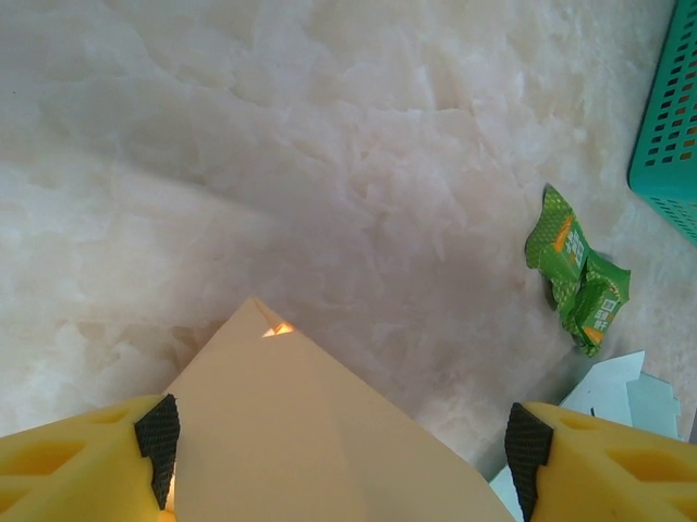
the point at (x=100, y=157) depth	6.7 inches.
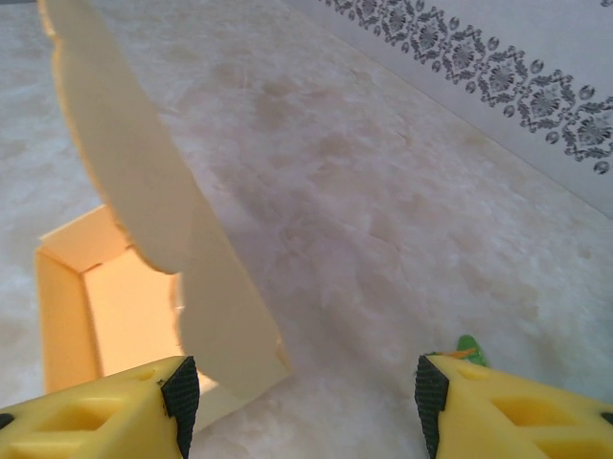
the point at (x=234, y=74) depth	19.8 inches.
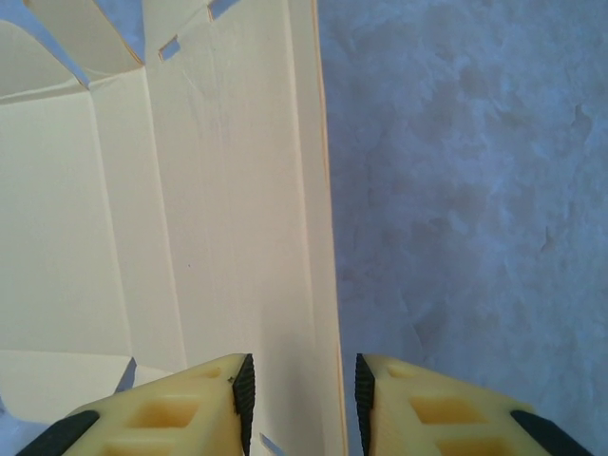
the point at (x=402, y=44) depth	14.6 inches.
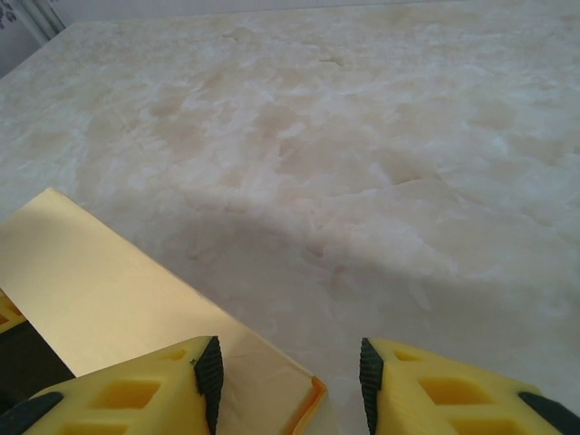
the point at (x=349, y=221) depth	9.3 inches.
